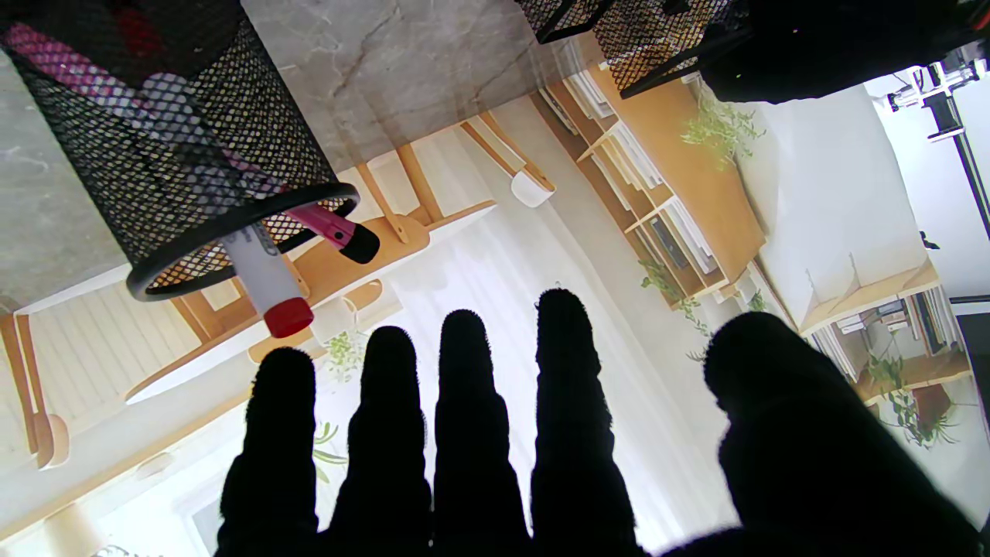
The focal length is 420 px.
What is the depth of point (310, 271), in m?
0.439
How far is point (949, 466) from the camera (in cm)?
76.5
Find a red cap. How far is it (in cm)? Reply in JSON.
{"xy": [290, 314], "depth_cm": 12.8}
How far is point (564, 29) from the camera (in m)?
0.272
